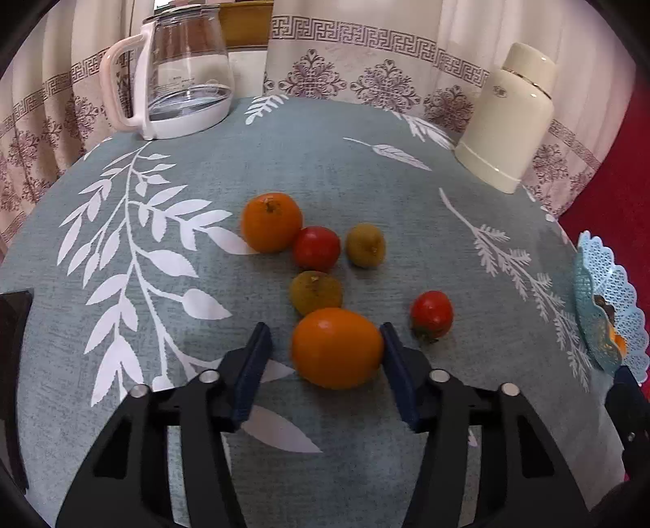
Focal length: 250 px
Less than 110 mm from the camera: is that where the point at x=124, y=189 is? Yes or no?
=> No
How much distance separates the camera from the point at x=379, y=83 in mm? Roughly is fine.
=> 404 mm
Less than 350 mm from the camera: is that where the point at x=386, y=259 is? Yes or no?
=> Yes
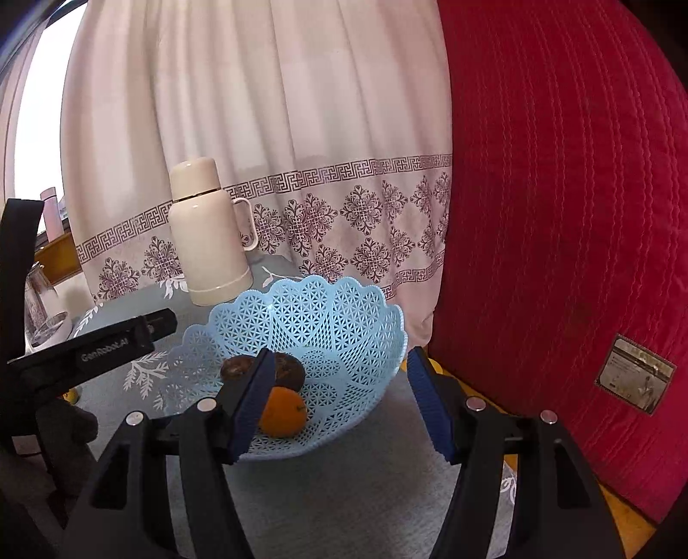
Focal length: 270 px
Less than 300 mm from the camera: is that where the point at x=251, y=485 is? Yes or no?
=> Yes
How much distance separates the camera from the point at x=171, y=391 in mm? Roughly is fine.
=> 222 mm
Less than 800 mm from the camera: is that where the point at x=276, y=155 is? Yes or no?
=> Yes
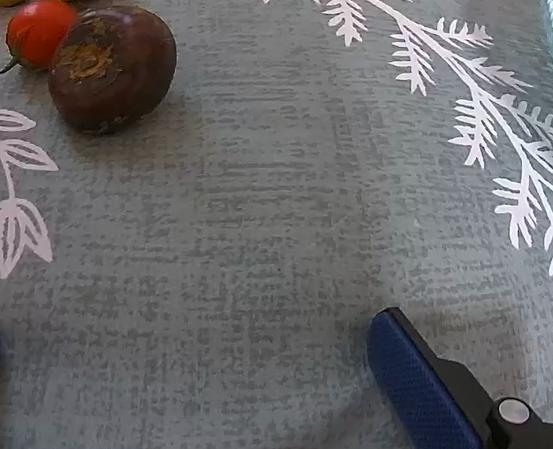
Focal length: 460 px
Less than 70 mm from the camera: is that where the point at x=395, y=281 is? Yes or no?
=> No
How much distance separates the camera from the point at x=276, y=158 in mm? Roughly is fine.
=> 139 mm
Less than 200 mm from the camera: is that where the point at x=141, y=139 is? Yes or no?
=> Yes
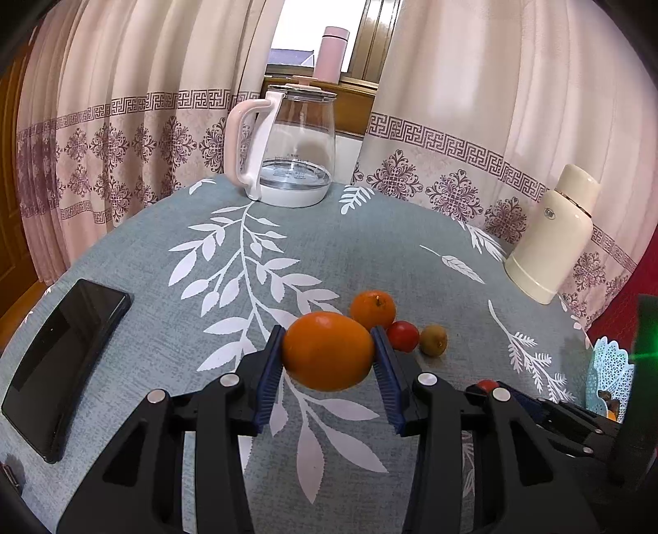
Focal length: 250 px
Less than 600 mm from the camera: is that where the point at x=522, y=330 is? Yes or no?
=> Yes
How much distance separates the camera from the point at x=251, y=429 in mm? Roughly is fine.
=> 62 mm
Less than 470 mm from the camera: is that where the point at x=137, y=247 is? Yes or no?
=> Yes
